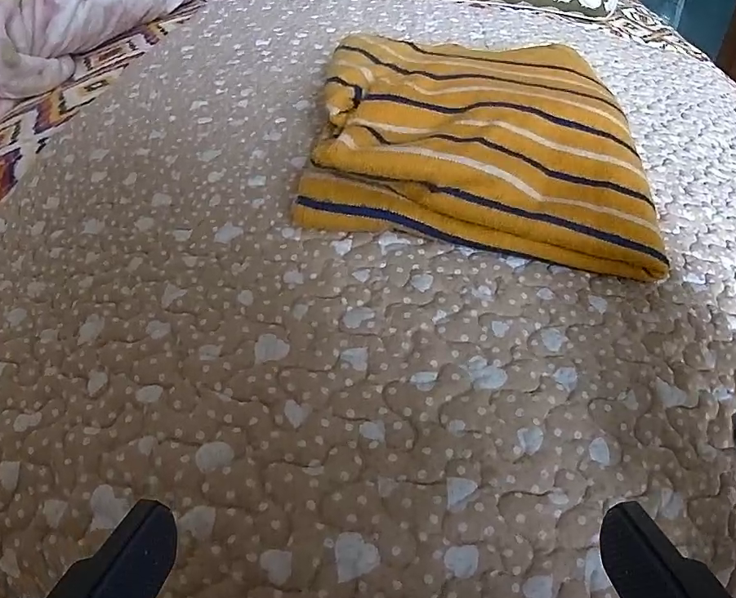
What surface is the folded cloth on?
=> A quilted bedspread
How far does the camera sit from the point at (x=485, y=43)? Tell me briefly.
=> Roughly 55.9 centimeters from the viewpoint.
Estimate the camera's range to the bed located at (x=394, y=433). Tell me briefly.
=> Estimated at 19.8 centimeters.
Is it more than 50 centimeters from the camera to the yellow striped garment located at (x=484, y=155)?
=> no
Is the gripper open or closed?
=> The gripper is open.
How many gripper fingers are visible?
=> Two
